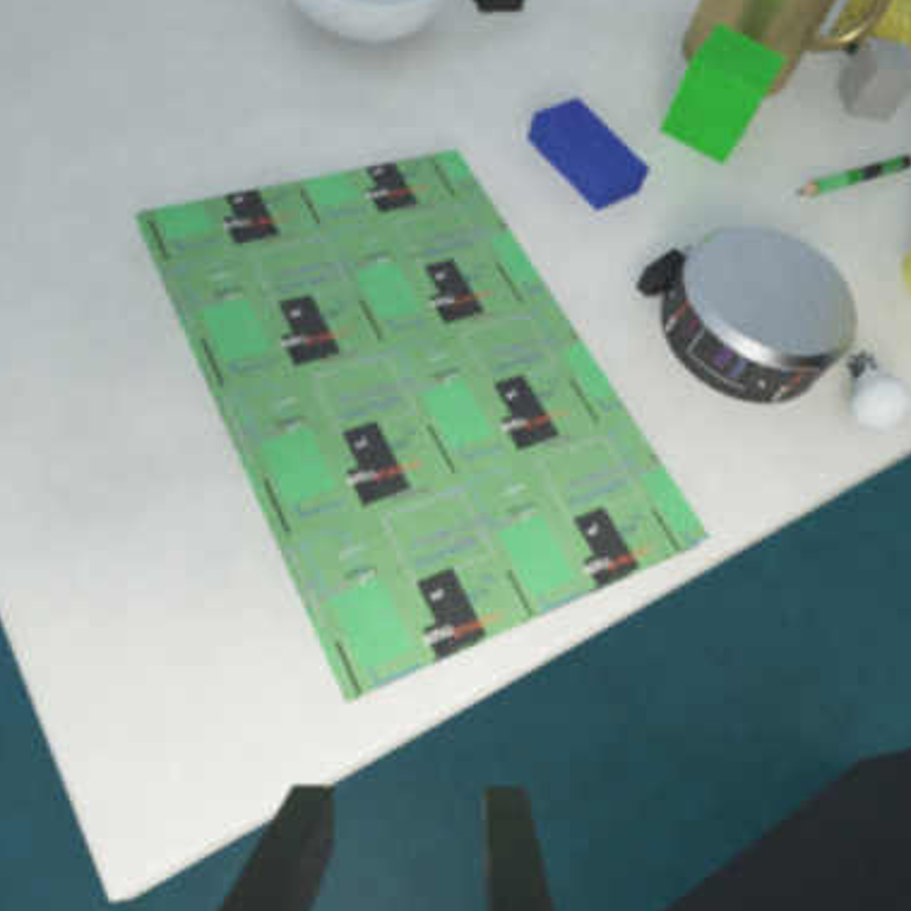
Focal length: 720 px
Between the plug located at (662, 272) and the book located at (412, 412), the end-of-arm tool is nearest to the book.
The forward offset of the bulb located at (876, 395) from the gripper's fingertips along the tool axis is 7 inches.
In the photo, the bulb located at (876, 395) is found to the right of the gripper.
